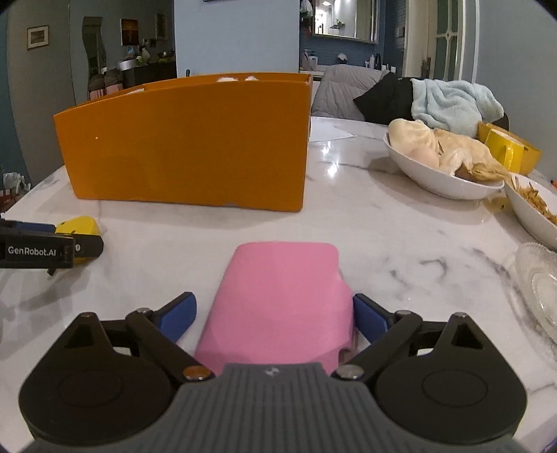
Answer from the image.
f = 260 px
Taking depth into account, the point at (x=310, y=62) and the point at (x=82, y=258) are 229.8 centimeters apart.
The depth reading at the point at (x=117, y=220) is 22.5 centimeters.
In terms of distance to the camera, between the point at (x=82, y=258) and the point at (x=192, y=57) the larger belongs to the point at (x=192, y=57).
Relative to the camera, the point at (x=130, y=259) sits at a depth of 18.3 centimeters.
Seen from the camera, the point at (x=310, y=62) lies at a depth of 183.6 centimeters.
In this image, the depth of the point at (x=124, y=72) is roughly 213.8 centimeters.
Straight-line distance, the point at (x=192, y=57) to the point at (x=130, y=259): 196.7 centimeters.
